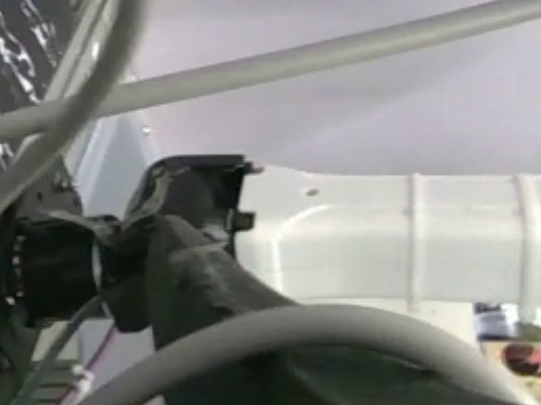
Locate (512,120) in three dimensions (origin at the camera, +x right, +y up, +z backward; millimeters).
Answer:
(187, 69, -804)

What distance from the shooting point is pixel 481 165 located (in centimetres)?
83.9

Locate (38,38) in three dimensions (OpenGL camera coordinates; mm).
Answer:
(-163, 116, -624)

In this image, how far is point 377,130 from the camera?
2.691ft

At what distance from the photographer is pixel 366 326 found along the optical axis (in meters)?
0.100

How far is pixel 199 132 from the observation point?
833mm

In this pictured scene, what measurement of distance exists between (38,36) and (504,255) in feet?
1.112

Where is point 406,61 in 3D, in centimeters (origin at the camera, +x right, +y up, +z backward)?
(10.3, 11.4, -77.1)

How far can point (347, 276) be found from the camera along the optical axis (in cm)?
48.7

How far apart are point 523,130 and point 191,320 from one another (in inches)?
29.13

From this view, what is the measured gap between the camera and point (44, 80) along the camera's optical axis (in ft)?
2.049

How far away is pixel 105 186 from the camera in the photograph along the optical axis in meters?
0.713

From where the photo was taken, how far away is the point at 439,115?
806 mm

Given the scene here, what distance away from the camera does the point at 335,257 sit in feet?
1.590

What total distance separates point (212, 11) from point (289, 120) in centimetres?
12.5
